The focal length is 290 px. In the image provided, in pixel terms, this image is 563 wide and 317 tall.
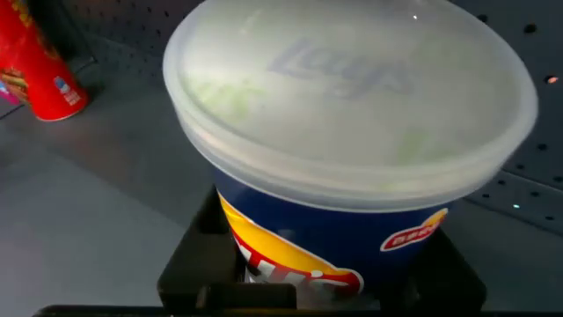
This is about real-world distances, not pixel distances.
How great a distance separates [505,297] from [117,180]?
0.37m

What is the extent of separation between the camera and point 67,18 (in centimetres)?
41.6

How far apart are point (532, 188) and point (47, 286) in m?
0.42

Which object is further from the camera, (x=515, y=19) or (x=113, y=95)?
(x=113, y=95)

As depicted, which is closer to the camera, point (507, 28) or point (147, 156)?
point (507, 28)

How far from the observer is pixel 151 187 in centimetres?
30.4

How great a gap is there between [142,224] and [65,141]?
0.560 ft

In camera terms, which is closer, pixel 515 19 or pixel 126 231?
pixel 515 19

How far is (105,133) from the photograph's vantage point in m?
0.36

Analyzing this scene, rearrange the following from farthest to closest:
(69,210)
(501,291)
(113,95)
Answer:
(113,95) → (69,210) → (501,291)

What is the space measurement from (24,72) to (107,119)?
92 millimetres

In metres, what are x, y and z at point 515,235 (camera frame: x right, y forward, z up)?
(0.211, 0.263, -0.068)

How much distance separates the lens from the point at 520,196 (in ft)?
0.84

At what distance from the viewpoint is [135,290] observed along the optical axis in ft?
0.78

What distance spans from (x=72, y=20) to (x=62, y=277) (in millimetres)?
370

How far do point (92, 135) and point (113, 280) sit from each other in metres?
0.20

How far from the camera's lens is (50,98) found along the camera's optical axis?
0.34 m

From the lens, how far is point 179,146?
13.41 inches

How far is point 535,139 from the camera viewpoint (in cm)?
21.9

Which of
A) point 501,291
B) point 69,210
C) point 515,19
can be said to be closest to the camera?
point 515,19

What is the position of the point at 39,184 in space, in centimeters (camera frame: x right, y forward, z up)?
(-26.0, 30.8, -2.5)

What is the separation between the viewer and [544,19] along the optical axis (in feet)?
0.58

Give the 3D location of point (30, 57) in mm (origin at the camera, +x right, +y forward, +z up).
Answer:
(-270, 308, 111)
